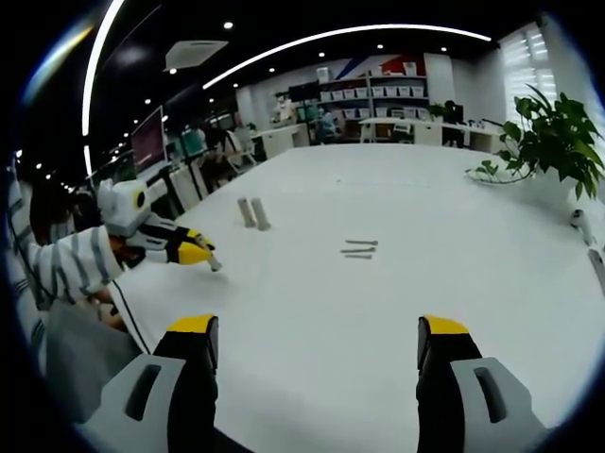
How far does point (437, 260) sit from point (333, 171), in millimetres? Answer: About 478 millimetres.
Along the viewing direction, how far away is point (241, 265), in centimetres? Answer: About 31.6 centimetres.
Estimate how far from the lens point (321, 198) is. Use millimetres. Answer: About 477 millimetres.
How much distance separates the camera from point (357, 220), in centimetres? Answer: About 37.0 centimetres.
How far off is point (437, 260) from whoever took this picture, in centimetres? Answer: About 24.8 centimetres.
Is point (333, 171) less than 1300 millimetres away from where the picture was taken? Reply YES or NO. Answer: YES.
